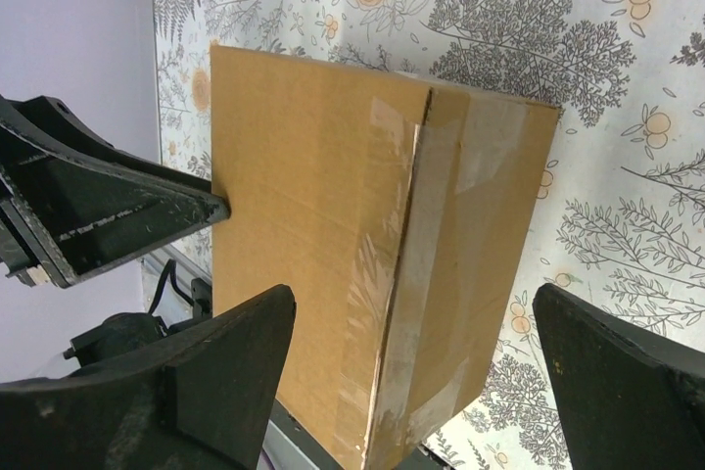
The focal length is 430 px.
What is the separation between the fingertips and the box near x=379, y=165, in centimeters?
~5.0 centimeters.
